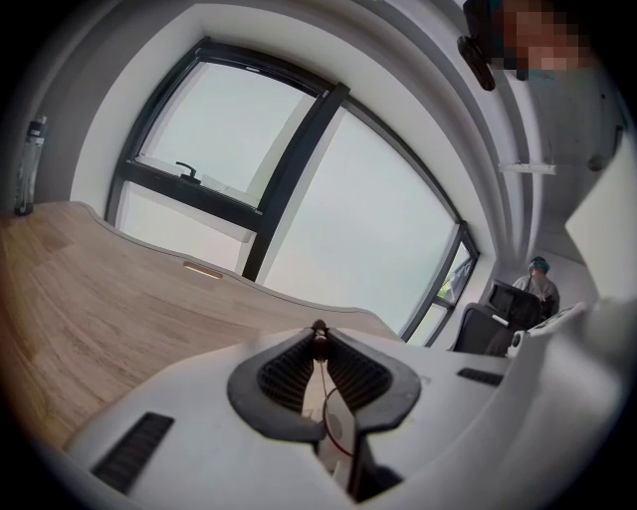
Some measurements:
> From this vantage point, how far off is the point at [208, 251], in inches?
about 27.1 inches
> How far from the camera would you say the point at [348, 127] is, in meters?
about 0.747 meters
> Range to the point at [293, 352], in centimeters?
about 7.1 centimeters
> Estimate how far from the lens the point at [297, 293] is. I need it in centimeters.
about 93.4 centimeters
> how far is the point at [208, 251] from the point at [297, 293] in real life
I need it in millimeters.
about 569 millimeters
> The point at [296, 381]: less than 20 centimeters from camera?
yes
